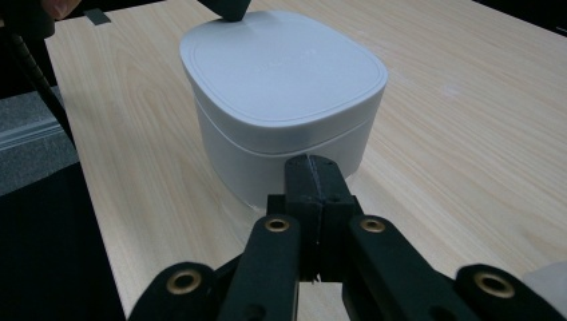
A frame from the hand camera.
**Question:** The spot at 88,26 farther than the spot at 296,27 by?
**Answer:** around 227 millimeters

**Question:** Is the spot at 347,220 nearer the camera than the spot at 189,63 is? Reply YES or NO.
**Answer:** YES

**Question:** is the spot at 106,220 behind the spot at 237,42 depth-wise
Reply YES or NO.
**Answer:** YES

